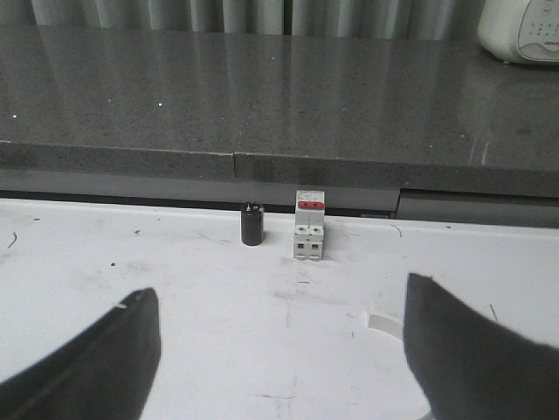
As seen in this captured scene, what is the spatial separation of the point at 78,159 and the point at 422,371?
1.895ft

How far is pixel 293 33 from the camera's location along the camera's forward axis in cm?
109.9

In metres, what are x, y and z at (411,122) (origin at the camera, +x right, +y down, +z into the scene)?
(0.202, -0.115, 0.646)

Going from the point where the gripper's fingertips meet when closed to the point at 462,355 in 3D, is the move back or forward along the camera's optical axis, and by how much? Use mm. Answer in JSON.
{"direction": "back", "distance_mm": 31}

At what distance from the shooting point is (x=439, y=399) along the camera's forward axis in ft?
0.321

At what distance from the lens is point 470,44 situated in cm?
102.1

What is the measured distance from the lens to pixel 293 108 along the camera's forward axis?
68.9 centimetres

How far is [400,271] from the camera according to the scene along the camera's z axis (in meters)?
0.521

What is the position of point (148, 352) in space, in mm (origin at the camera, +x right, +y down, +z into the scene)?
(-31, 37, 105)

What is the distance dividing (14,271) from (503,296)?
567 mm

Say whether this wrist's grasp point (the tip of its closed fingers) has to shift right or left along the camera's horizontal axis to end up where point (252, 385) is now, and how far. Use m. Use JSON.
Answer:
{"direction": "left", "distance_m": 0.025}

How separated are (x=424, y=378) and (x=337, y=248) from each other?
17.78 inches

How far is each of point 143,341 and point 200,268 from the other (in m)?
0.427

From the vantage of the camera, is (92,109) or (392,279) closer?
(392,279)

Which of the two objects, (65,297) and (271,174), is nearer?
(65,297)

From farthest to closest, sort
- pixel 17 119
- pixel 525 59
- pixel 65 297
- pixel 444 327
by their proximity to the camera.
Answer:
pixel 525 59 > pixel 17 119 > pixel 65 297 > pixel 444 327

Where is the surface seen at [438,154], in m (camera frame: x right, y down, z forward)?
(0.212, -0.059, 0.566)

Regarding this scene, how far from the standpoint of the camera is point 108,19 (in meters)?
1.129

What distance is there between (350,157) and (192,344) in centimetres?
29.7

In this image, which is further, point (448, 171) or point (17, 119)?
point (17, 119)

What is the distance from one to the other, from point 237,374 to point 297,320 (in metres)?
0.086

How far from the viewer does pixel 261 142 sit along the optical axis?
1.935 ft

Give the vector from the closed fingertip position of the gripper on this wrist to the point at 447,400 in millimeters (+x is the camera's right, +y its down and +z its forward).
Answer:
(34, 11, -23)

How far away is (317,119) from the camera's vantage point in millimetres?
655

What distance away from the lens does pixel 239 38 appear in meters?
1.045

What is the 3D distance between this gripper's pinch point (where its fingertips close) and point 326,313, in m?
0.365

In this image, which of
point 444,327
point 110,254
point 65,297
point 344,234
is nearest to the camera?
point 444,327
